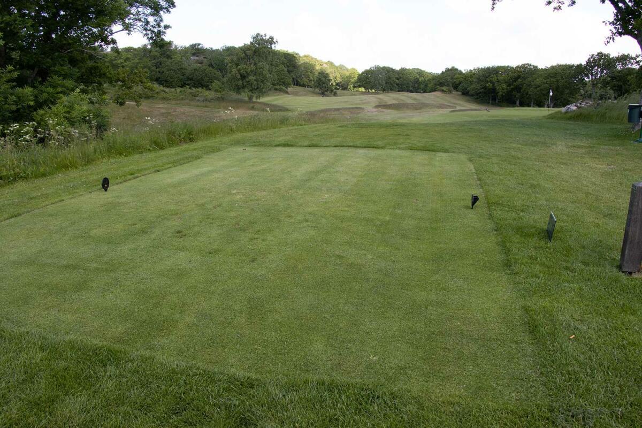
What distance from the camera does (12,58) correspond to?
14.1 m

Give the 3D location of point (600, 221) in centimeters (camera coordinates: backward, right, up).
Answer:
(-450, 320, -8)

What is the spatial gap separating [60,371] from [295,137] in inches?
397

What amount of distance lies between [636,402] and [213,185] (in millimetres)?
5291

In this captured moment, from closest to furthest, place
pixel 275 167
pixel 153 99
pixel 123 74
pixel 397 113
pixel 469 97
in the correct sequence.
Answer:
pixel 275 167 < pixel 123 74 < pixel 397 113 < pixel 153 99 < pixel 469 97

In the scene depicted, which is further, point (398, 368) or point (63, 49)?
point (63, 49)

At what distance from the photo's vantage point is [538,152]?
945 centimetres

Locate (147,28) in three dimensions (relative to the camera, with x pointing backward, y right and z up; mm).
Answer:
(-18328, -8113, 8688)

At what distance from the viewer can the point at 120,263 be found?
133 inches

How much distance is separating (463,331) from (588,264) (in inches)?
70.1

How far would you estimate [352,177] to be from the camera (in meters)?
6.32

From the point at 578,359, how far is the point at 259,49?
169ft

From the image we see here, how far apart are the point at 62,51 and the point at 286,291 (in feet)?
57.8

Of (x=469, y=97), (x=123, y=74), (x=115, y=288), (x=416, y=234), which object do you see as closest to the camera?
(x=115, y=288)

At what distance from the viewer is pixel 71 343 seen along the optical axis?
7.58 ft

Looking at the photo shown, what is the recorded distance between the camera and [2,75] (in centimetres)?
1243

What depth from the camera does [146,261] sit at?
3406mm

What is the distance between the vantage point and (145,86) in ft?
60.6

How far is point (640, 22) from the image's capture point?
11867mm

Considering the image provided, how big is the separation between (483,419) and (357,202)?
3.43 m

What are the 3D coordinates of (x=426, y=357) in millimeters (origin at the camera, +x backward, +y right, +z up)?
(-2166, 581, -790)

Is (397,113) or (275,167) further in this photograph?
(397,113)

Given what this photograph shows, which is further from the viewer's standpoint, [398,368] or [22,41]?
[22,41]
